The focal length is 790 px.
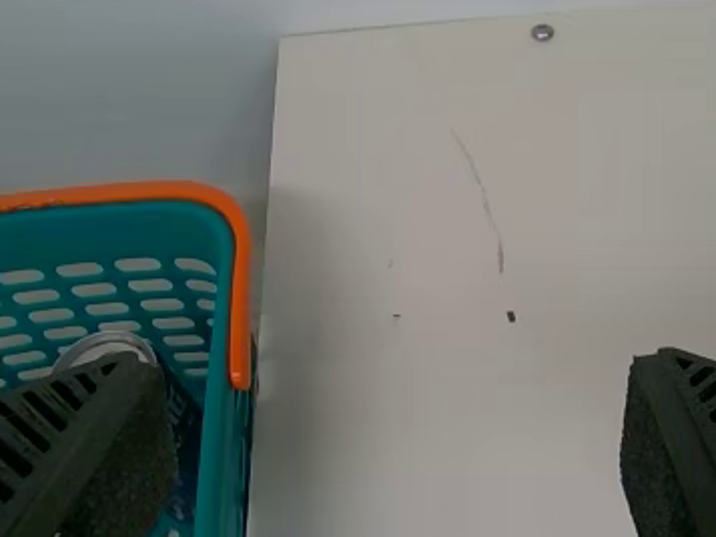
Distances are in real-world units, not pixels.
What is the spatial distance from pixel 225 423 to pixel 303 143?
206mm

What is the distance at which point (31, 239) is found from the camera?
1.425 ft

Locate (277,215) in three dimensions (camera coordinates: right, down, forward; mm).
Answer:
(-43, -29, 445)

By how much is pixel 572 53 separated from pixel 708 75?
83 millimetres

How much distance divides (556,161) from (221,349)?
220 millimetres

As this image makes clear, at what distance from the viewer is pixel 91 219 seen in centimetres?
42.3

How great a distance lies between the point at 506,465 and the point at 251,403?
123mm

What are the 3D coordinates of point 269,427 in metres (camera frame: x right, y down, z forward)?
(-0.041, 0.076, 0.377)

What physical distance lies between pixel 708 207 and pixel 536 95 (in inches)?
4.86

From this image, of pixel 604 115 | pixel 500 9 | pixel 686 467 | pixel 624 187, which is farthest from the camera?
pixel 500 9

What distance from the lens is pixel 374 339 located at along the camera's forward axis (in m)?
0.393

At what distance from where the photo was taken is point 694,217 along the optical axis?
401mm

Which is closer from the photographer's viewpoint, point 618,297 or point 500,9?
point 618,297

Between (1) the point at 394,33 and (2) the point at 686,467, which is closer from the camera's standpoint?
(2) the point at 686,467

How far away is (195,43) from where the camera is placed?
52.6 cm

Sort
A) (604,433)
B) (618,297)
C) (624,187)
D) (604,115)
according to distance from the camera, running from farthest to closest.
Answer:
(604,115) → (624,187) → (618,297) → (604,433)

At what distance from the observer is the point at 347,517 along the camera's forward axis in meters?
0.346

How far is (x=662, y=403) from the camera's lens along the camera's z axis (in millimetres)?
100

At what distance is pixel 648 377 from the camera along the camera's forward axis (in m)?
0.106

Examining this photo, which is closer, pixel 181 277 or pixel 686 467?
pixel 686 467

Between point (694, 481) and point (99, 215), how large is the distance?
378 mm

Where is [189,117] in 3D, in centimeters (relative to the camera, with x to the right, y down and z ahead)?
(-11.8, -10.7, 58.0)

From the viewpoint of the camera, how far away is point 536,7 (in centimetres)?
49.7
